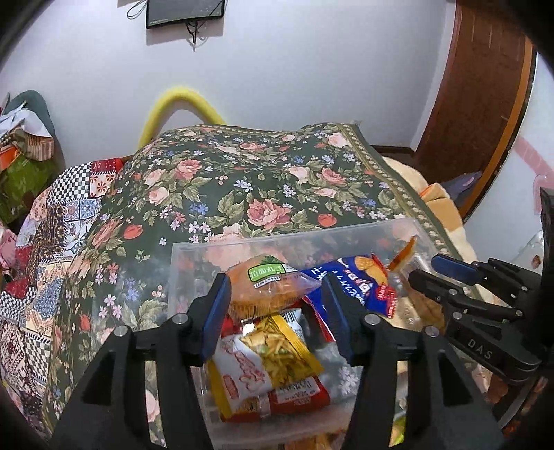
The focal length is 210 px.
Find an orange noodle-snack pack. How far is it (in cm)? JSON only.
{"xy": [270, 291], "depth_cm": 15.1}
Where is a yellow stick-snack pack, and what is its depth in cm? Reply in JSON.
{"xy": [277, 353], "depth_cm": 13.3}
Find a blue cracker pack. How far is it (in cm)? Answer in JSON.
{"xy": [364, 280], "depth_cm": 17.3}
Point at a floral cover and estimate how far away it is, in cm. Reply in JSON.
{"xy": [242, 180], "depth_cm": 30.5}
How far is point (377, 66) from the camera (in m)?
1.117
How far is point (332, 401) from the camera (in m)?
0.140
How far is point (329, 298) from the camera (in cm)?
10.1
